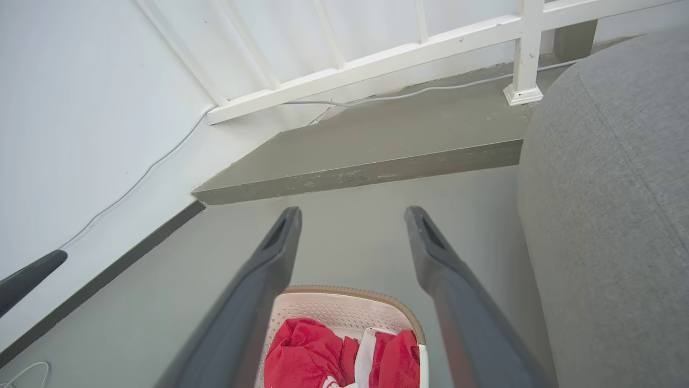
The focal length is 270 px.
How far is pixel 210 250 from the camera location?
0.782 m

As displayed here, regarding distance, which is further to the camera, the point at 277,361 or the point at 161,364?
the point at 161,364

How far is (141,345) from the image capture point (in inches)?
25.35

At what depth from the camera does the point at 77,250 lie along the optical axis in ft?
2.573

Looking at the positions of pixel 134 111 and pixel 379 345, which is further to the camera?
pixel 134 111

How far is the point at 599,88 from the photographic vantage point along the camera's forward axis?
227mm

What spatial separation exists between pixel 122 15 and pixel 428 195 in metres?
0.849

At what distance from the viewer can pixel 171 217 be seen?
901 millimetres

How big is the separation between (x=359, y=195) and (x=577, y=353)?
522mm

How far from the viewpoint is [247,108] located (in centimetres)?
75.8

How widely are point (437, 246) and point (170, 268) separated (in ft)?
3.060

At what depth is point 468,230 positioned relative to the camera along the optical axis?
0.521m

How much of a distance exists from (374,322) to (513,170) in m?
0.439

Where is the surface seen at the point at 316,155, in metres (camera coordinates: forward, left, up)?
(0.766, 0.084, 0.107)

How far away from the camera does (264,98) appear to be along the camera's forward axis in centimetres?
72.7

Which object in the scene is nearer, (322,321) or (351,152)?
(322,321)

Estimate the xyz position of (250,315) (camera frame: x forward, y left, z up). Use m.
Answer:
(0.066, 0.024, -0.031)

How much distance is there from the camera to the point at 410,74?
81.5 cm

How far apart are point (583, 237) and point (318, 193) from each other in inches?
24.38

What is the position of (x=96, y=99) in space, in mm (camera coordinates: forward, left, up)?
(648, 640, 238)

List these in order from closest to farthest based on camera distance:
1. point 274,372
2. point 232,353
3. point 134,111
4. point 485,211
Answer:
1. point 232,353
2. point 274,372
3. point 485,211
4. point 134,111

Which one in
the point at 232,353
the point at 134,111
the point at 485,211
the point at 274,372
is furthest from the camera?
the point at 134,111

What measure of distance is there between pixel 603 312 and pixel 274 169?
75.4cm
